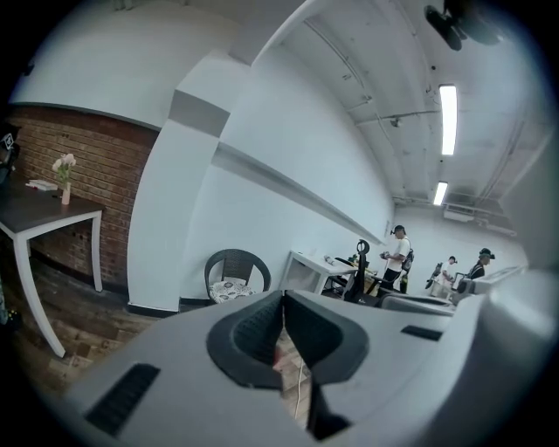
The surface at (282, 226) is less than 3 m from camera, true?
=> yep
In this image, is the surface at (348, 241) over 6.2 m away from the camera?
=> nope
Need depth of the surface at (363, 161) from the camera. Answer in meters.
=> 2.13 m
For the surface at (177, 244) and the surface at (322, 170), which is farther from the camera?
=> the surface at (322, 170)
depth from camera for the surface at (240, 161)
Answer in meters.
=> 1.13 m
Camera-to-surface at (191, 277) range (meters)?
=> 1.03 m
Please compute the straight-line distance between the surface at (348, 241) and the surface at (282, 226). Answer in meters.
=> 1.68 m
